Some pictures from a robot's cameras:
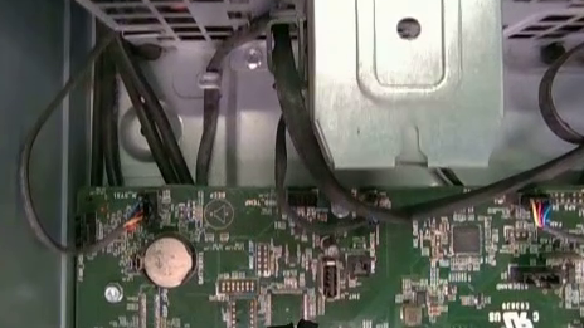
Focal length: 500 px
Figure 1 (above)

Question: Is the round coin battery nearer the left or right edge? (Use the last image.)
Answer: left

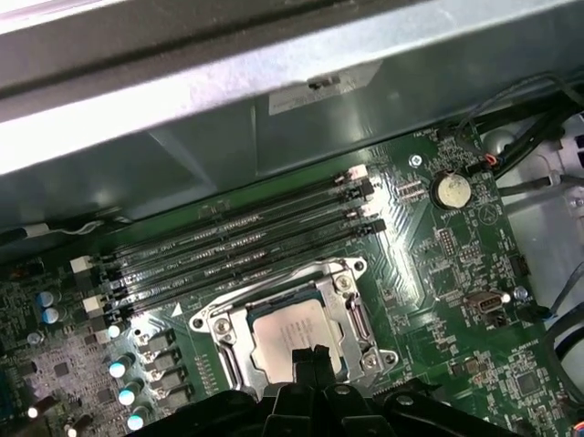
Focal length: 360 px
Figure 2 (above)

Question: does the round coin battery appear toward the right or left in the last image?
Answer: right

